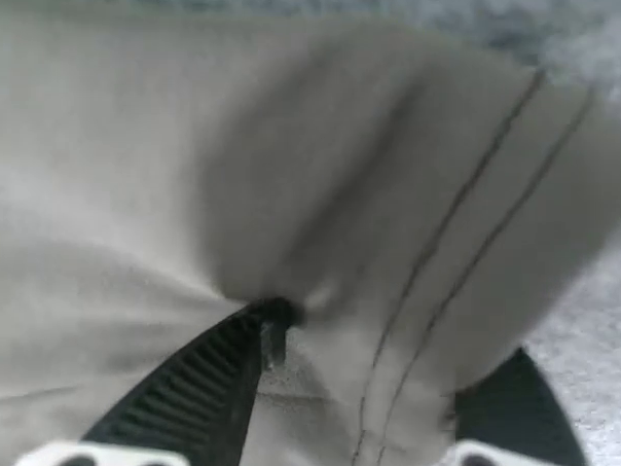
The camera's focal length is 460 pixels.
Comparing the point at (134, 316) and the point at (605, 200), the more distant object is the point at (134, 316).
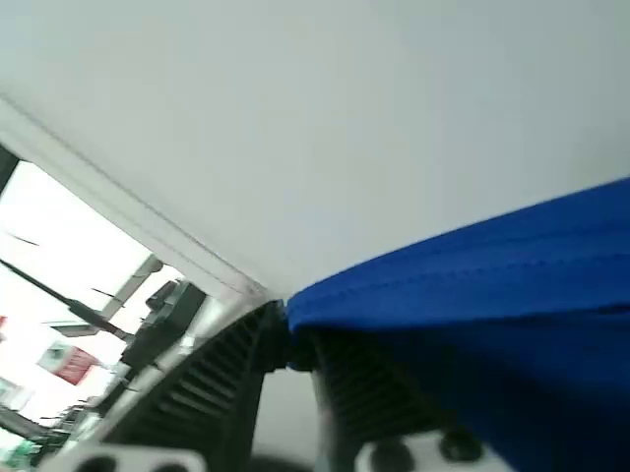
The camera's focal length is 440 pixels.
Comparing the point at (168, 430) and the point at (42, 58), the more distant object is the point at (42, 58).
